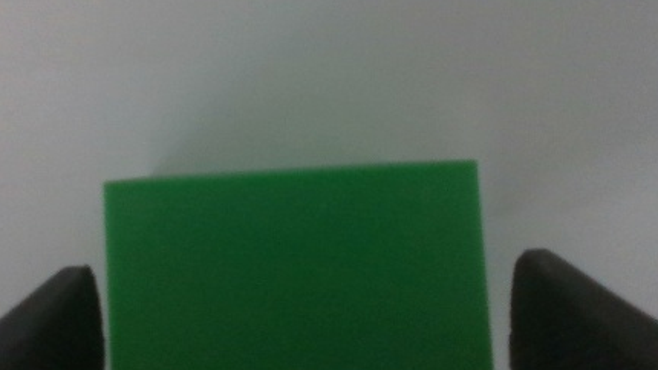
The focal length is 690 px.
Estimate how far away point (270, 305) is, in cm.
10.4
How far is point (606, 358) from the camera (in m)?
0.088
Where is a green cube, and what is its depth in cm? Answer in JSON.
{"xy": [293, 282], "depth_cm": 10.4}
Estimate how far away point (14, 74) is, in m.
0.152
